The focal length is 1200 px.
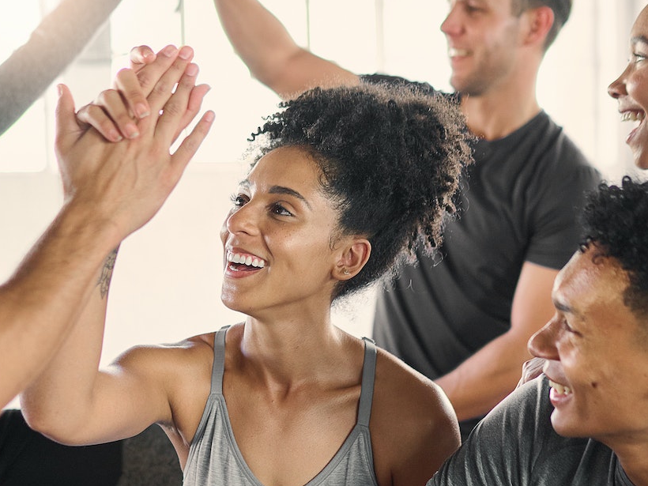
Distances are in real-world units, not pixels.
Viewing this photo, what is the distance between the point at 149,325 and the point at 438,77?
6.73 feet

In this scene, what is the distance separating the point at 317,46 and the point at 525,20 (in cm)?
308

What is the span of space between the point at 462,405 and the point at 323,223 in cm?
90

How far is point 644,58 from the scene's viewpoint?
204 centimetres

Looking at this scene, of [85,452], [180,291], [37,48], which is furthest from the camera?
[180,291]

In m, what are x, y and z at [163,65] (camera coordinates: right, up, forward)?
(-0.19, 0.21, 1.39)

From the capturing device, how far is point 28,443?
2.21 metres

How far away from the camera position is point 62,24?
2.85 m

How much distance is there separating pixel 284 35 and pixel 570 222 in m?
0.90

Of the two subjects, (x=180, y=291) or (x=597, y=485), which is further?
(x=180, y=291)

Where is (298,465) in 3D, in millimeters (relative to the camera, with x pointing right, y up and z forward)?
(-37, -316, 1704)

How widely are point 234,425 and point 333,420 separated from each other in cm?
15

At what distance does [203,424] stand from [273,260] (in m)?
0.26

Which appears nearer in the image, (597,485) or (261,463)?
(597,485)

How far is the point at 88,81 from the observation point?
16.1 ft

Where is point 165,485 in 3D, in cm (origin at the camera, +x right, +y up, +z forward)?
(-30, -46, 223)

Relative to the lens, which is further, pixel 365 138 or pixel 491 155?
pixel 491 155

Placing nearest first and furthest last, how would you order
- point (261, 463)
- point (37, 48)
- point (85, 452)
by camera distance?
1. point (261, 463)
2. point (85, 452)
3. point (37, 48)

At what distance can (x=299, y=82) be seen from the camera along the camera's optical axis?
307 cm

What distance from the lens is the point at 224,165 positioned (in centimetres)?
569

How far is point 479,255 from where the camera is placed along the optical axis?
278 cm

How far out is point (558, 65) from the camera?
6.70 metres

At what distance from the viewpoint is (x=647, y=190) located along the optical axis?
4.80ft
